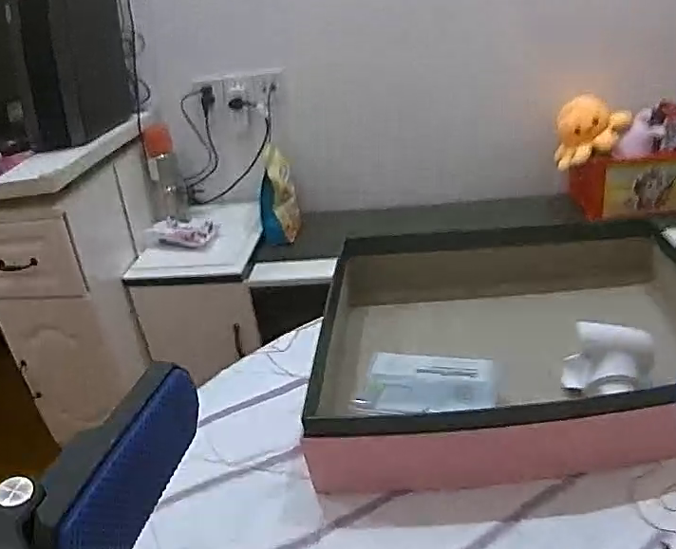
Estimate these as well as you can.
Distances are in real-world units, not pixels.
Between pixel 197,233 and pixel 485,193, what's the distance? Tell me briefly. My estimate is 74 centimeters.
What depth would a depth sensor at the camera report for pixel 485,193? Tell me briefly. 149 centimeters from the camera.
Not the pixel distance, the real one: how far is pixel 407,177 from pixel 487,354? Tell me briefly. Somewhere around 112 centimeters.
Pixel 577,57 from pixel 577,216, distance? Tell me briefly. The distance is about 41 centimeters.
